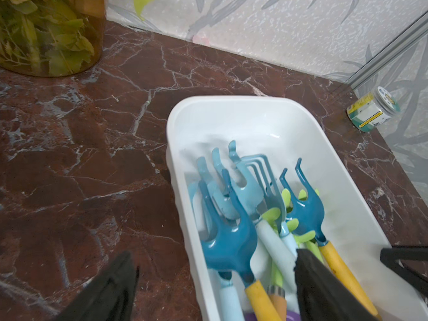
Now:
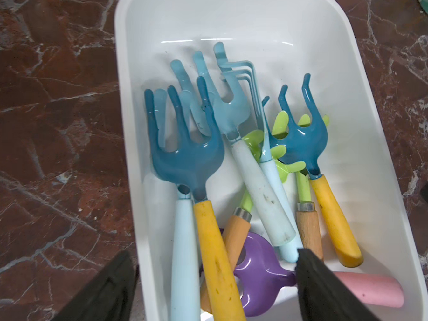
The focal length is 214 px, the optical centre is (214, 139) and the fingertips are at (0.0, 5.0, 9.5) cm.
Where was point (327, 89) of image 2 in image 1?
[310, 168]
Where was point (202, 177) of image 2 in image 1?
[244, 259]
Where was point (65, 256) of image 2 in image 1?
out of view
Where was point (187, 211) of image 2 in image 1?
[235, 298]
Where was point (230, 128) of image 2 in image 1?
[250, 210]
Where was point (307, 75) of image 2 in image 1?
[299, 159]
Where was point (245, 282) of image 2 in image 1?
out of view
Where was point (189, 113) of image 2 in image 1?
[213, 200]
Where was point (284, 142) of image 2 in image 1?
[292, 216]
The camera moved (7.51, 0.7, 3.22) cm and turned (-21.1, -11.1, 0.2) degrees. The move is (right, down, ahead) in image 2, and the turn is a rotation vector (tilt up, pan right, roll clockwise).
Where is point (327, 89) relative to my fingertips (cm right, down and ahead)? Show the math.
In image 1: (310, 168)
Lens distortion: small
Corrected for the turn = (310, 168) rotated by (21.1, 11.1, -0.2) degrees = (368, 86)
Shift in x = 368 - 327 = 41 px
Pixels from centre = 368 - 214 = 154 px
Depth = (focal length × move right - pixels from centre × move ahead) / shift = (214 × 7.51 - 154 × 3.22) / 41 = (1607.14 - 495.88) / 41 = 1111.26 / 41 = 27.1 cm
Right of the camera ≈ 14.4 cm
Down from the camera ≈ -5.9 cm
From the fingertips = (right, down, depth) - fingertips = (14.4, -5.9, 27.1) - (0.0, 5.0, 9.5) = (14.4, -10.9, 17.6) cm
Between the fingers? no
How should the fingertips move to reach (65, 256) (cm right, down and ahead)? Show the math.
In image 1: out of view, so can't triangulate
Depth by eye ≈ 19.2 cm
Right of the camera ≈ -13.4 cm
Down from the camera ≈ 9.9 cm
From the fingertips = (right, down, depth) - fingertips = (-13.4, 9.9, 19.2) - (0.0, 5.0, 9.5) = (-13.4, 4.9, 9.7) cm
Between the fingers? no
